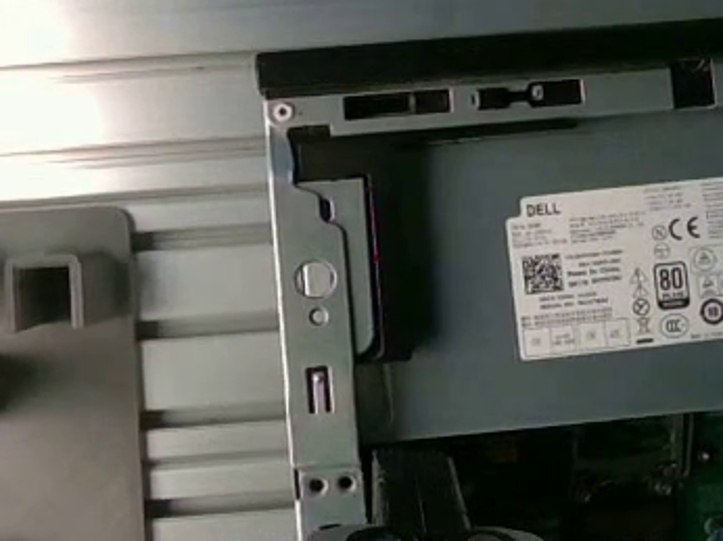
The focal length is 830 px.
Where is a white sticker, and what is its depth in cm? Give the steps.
Position in the image: (684, 262)
Edges: (646, 186), (663, 342)
Size in pixels = √((663 − 646)² + (342 − 186)²) = 157 px
Physical size ≈ 4.1 cm
Distance = focal length × physical size ÷ size in pixels = 830 × 4.1 ÷ 157 = 21.7 cm
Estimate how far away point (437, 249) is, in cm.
21.5
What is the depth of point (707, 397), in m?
0.216
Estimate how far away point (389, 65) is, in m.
0.209
